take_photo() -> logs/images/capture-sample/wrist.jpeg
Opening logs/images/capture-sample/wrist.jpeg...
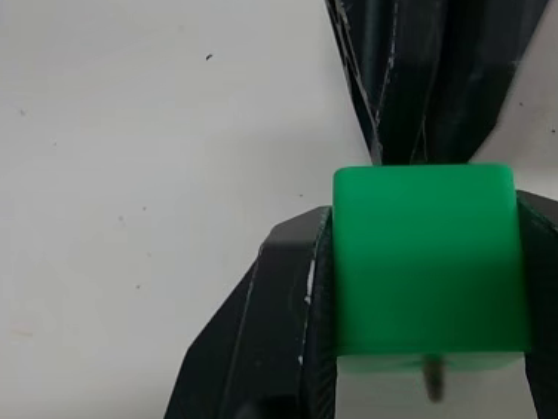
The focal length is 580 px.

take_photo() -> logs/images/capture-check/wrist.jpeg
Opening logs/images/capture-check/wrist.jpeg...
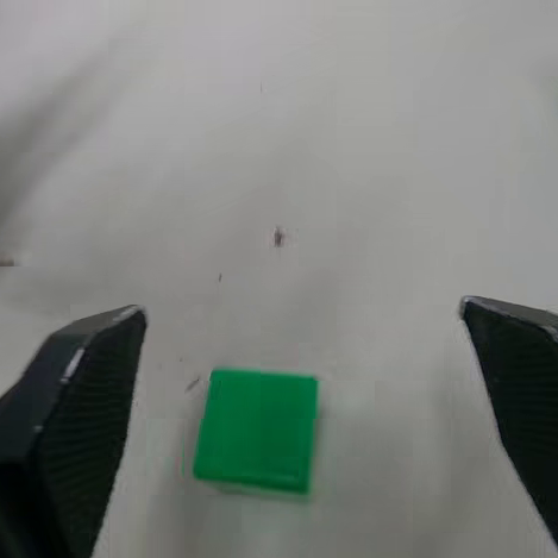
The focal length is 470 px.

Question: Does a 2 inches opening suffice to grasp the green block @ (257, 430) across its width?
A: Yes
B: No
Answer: A

